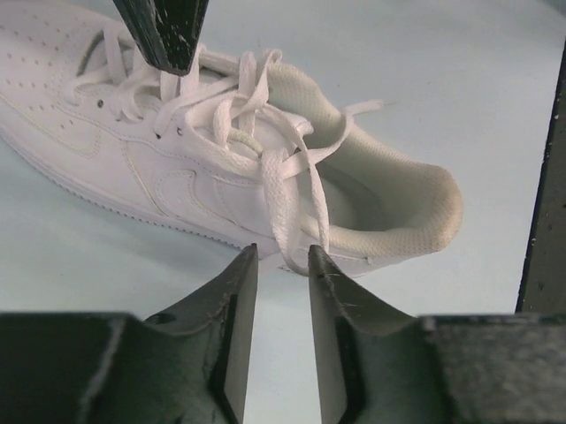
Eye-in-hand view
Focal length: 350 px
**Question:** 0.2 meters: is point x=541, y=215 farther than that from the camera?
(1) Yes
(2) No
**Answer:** (1)

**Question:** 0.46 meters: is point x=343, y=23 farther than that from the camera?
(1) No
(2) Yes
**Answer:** (1)

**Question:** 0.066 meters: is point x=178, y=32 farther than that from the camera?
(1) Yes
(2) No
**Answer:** (1)

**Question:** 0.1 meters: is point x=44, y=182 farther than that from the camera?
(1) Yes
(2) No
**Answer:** (1)

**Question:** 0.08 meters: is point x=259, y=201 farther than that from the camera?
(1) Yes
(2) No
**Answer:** (1)

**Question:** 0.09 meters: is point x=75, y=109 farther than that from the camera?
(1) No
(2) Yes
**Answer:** (2)

